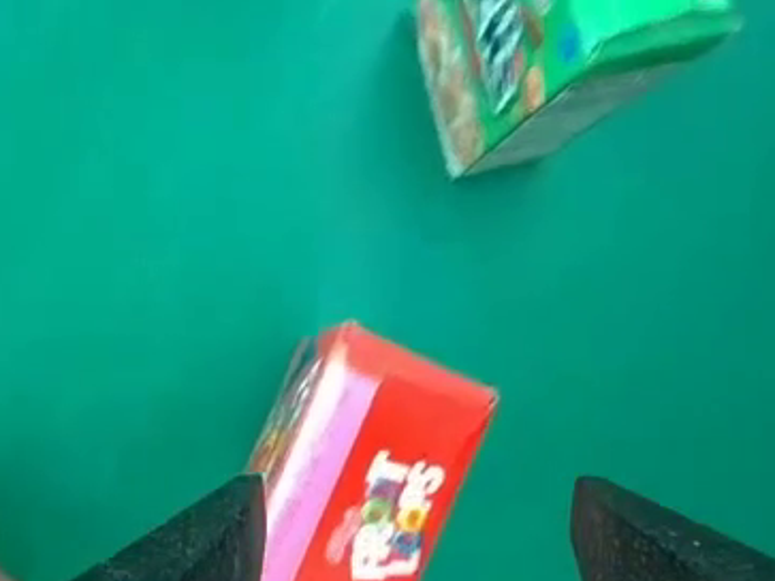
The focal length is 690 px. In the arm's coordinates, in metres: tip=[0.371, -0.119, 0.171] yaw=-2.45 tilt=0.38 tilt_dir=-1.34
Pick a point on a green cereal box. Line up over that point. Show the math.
Green cereal box: at (534, 58)
Where the gripper would land: (364, 465)
Offset right in the picture ≈ 0.050 m
Offset up in the picture ≈ 0.106 m
Picture right, in the arm's axes = (cos(yaw), sin(yaw)) = (cos(-2.45), sin(-2.45)) = (-0.770, -0.638)
Picture up, in the arm's axes = (-sin(yaw), cos(yaw)) = (0.638, -0.770)
Move = offset right * picture right + offset up * picture up = 0.050 * (-0.770, -0.638) + 0.106 * (0.638, -0.770) = (0.029, -0.114) m
Target = tip + move = (0.371, -0.119) + (0.029, -0.114) = (0.400, -0.233) m
Length of the move = sqrt(0.029^2 + (-0.114)^2) = 0.118 m
Lined up before moving (within 0.02 m)? 0.118 >= 0.02, so no
